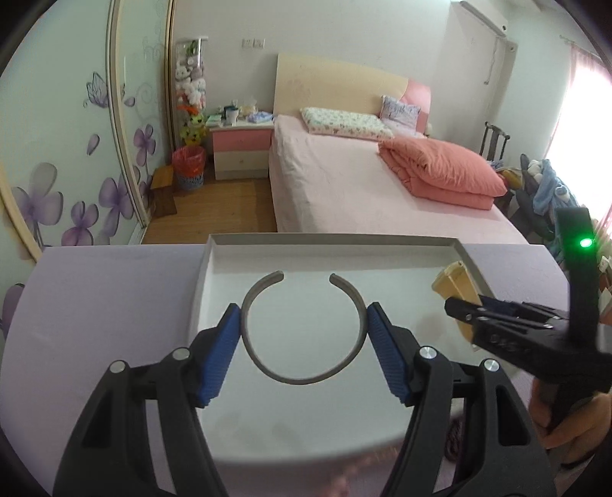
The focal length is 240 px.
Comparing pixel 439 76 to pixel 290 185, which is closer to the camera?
pixel 290 185

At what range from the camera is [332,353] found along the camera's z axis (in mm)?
195

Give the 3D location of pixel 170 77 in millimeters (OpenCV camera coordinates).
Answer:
(-1072, -1375, 1249)

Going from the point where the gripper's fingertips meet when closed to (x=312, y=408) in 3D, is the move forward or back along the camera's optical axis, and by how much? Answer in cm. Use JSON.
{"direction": "forward", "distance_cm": 2.7}

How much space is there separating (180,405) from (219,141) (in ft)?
5.92

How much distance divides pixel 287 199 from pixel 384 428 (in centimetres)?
102.9

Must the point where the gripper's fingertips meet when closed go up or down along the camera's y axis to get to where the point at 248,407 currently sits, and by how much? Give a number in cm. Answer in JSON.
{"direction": "down", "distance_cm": 9.0}

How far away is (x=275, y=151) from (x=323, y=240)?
1.36 metres

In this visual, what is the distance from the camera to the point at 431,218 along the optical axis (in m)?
0.96

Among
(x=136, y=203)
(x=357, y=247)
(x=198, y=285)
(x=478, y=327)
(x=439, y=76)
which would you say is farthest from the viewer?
(x=439, y=76)

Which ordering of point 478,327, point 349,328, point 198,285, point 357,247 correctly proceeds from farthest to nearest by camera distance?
1. point 357,247
2. point 349,328
3. point 198,285
4. point 478,327

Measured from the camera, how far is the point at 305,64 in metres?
1.44

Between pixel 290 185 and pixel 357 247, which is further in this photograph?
pixel 290 185

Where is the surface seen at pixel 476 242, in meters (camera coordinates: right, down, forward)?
(0.803, -0.035, 0.893)

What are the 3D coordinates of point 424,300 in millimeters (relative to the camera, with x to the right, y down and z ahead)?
(140, 59, 248)

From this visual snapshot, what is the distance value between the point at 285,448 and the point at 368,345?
4.75 inches

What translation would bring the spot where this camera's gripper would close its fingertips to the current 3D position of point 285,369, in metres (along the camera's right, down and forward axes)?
(-0.016, 0.066, 0.049)

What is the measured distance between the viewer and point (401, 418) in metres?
0.15

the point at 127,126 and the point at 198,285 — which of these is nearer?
the point at 198,285

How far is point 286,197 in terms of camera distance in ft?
3.63

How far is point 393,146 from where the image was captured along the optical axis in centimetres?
124.1

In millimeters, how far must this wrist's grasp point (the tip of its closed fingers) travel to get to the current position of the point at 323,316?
97

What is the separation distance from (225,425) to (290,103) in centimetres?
201.8

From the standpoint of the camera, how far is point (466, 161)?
3.311 feet

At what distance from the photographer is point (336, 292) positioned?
0.798 ft

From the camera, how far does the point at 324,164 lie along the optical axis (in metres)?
1.16

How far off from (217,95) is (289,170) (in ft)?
3.77
